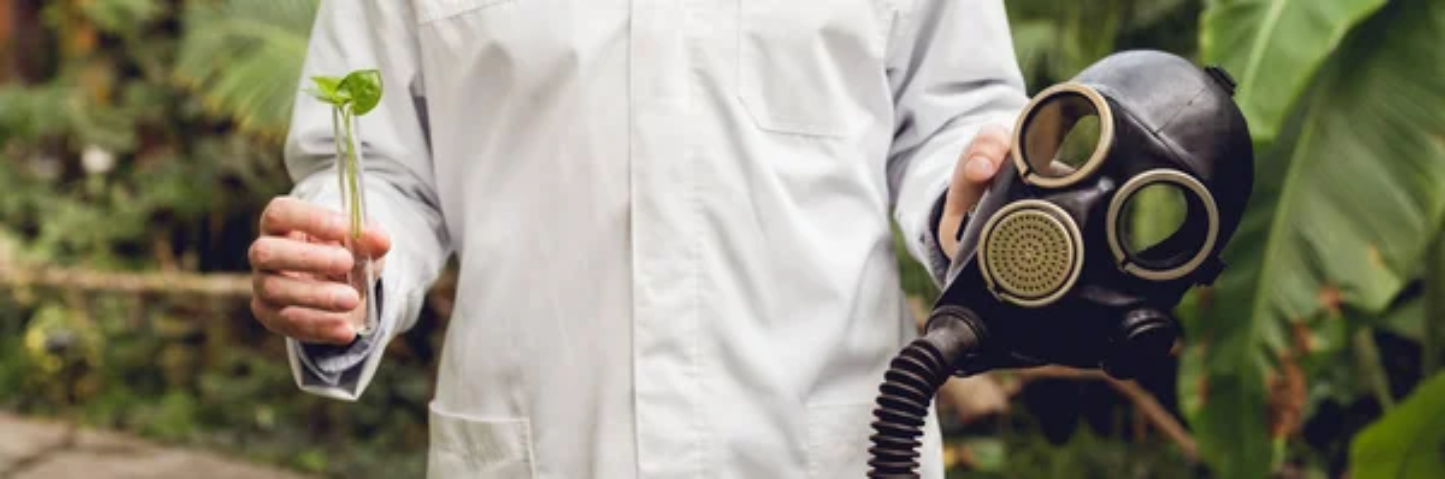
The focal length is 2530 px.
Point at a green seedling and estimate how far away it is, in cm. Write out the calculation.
Location: (350, 167)
Edges: (348, 75), (364, 333)
Size in the image = √((364 - 348)² + (333 - 75)²) = 258 px
Real size ≈ 17.2 cm
Depth = focal length × real size / size in the image = 2530 × 17.2 / 258 = 168.7 cm
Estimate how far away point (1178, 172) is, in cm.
153.8
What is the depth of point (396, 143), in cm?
196.0
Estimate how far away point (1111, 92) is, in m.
1.55
